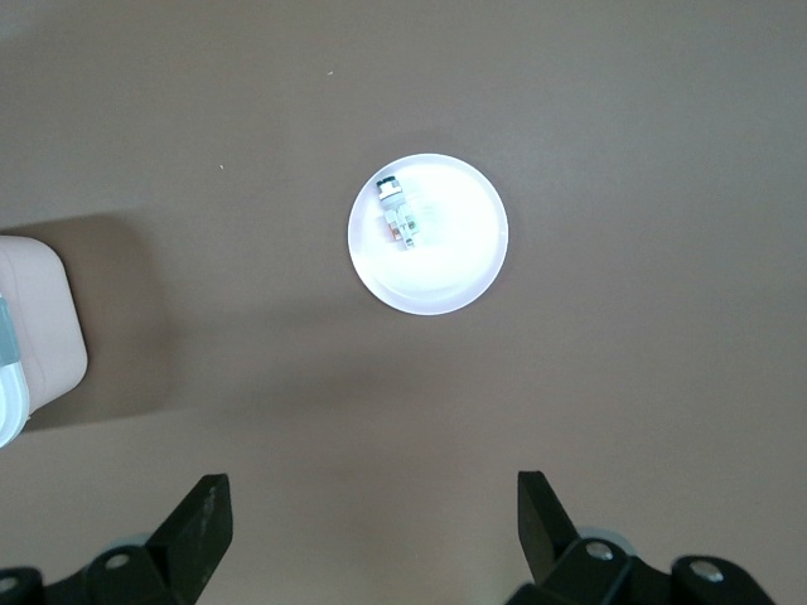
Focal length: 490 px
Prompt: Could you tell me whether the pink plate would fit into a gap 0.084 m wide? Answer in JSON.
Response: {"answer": false}

